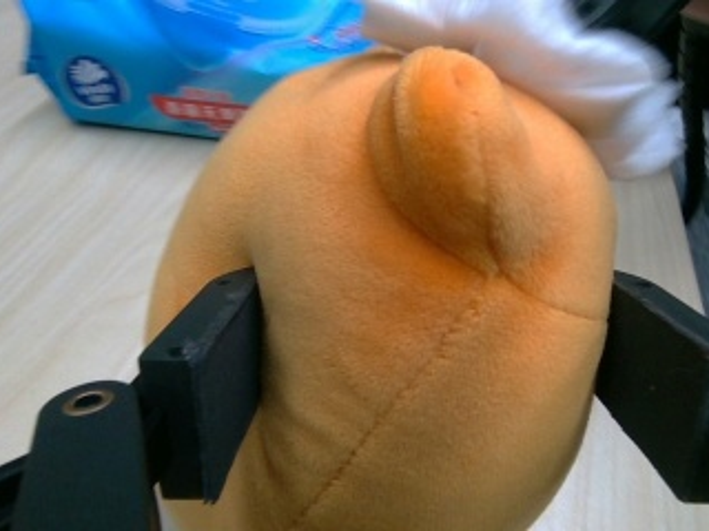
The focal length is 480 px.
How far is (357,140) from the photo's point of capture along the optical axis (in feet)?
0.256

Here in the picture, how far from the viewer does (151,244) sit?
0.228m

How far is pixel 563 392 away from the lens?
0.244ft

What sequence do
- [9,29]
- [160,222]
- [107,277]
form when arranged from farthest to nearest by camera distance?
[9,29] → [160,222] → [107,277]

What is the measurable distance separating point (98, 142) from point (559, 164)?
273mm

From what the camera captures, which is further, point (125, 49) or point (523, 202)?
point (125, 49)

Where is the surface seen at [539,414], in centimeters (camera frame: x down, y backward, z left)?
(2.3, -7.3, -2.9)

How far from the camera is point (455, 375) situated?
72 millimetres

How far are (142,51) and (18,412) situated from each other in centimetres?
17.0

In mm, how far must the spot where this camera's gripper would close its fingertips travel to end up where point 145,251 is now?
159

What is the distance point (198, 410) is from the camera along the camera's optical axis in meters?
0.065

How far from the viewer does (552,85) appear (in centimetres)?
8.9

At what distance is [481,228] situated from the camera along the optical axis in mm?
70

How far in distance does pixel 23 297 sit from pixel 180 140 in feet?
0.382

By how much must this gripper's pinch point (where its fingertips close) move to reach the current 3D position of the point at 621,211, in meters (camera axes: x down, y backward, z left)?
(-0.036, -0.134, -0.126)

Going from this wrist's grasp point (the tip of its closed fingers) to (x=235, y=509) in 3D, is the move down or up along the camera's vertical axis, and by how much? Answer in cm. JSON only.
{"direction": "down", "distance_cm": 3.7}

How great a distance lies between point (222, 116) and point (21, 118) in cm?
13.1

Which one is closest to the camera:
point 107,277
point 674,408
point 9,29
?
point 674,408

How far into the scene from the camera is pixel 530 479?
77mm

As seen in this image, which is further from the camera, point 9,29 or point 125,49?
point 9,29

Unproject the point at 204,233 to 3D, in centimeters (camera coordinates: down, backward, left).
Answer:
(-0.6, -9.6, 2.9)

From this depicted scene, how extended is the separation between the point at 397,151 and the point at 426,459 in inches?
1.86

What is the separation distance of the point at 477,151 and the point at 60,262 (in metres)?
0.214

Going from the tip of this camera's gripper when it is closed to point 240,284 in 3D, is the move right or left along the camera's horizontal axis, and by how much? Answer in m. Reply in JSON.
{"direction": "left", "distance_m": 0.037}

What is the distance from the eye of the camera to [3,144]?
0.902ft

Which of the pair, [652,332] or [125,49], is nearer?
[652,332]

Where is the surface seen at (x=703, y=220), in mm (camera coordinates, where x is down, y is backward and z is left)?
(-115, -1158, -883)
